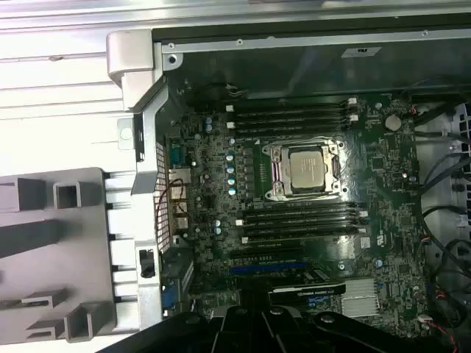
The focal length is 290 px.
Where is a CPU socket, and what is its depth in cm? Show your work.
Position in the image: (305, 165)
Opposite edges: (271, 171), (339, 167)
Span in the image = sqrt((339 - 271)^2 + (171 - 167)^2) = 68 px
Physical span: about 8.4 cm
Distance from the camera = focal length * physical span / span in the image = 290 * 8.4 / 68 = 35.8 cm
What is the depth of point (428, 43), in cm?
22.4
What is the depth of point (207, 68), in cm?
25.2
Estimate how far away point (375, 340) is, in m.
0.097
